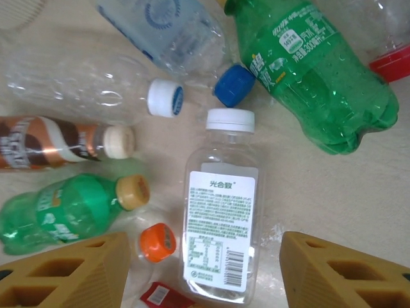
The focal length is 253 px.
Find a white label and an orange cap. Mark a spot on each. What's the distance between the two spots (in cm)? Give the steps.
White label: pixel (221, 237), depth ≈ 20.1 cm
Orange cap: pixel (158, 242), depth ≈ 21.2 cm
Difference across the image ≈ 5.3 cm
Depth difference = 21.2 - 20.1 = 1.1 cm
Total distance = sqrt(difference across the image^2 + depth difference^2) = sqrt(5.3^2 + 1.1^2) = 5.4 cm
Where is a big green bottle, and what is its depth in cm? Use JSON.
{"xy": [320, 77], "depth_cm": 16.3}
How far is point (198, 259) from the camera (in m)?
0.206
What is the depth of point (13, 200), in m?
0.251
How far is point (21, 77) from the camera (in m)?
0.224
